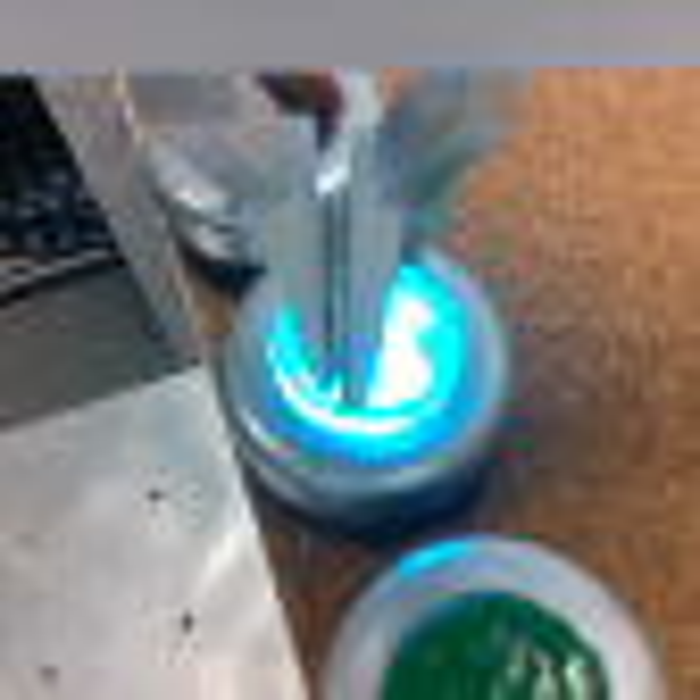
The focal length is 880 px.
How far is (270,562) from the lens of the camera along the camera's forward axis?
0.708 ft

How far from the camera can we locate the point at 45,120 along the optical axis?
68.40 inches

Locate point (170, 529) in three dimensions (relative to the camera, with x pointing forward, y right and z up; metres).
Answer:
(0.664, -0.141, -0.135)

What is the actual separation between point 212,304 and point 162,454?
0.47m

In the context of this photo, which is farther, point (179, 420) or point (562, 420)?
point (179, 420)

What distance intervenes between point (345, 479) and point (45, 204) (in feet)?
5.48

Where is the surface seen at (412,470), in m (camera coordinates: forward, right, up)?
(0.188, 0.012, -0.026)

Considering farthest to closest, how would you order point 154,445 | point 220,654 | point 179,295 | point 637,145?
point 179,295 > point 154,445 > point 220,654 > point 637,145

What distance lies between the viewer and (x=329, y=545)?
216 millimetres

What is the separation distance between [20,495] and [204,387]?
0.529 feet

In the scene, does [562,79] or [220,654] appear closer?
[562,79]

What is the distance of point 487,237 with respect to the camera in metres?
0.26

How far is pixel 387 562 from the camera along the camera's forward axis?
0.21 m

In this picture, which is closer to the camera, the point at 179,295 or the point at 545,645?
the point at 545,645

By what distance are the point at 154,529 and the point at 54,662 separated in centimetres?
11.2

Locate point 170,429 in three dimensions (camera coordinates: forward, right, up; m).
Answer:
(0.701, -0.150, -0.063)

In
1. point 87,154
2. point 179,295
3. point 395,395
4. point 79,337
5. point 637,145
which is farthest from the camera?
point 79,337

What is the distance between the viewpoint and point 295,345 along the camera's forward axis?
0.19 metres

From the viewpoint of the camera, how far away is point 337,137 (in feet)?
0.74

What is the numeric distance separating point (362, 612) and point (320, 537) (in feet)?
0.14

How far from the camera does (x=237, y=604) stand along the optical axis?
634mm

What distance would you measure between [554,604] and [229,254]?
0.12 m

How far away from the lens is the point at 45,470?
691 mm
